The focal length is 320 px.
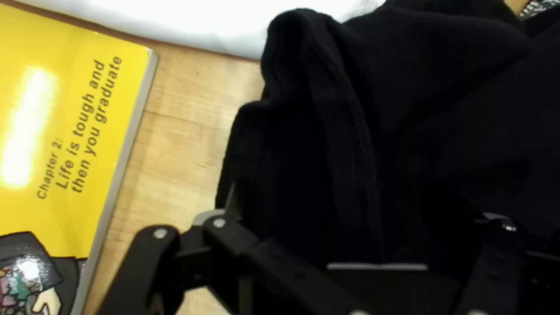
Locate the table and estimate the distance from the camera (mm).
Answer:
(188, 127), 200 mm

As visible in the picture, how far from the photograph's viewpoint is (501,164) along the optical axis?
0.156 meters

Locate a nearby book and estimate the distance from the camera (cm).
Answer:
(66, 140), 18.9 cm

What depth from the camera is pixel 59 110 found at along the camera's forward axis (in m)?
0.189

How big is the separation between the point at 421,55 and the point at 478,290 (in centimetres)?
11.4

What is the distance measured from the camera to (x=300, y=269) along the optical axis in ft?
0.278

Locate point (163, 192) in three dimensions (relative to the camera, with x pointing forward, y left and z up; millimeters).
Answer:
(199, 73, -21)

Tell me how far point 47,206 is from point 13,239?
1.08 inches

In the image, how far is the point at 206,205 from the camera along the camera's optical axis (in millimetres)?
200

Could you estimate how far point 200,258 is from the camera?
11.1cm

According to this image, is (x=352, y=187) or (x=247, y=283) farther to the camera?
(x=352, y=187)

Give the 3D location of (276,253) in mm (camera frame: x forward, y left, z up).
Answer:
(91, 1, -27)

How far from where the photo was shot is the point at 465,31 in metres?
0.149

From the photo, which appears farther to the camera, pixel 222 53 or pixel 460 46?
pixel 222 53

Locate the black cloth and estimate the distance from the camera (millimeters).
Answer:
[402, 131], 162 millimeters

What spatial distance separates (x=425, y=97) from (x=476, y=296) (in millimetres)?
107

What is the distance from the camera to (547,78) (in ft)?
0.509

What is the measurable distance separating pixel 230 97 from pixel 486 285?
162mm

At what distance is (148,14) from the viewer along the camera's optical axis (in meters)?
0.177

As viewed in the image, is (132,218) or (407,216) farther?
(132,218)
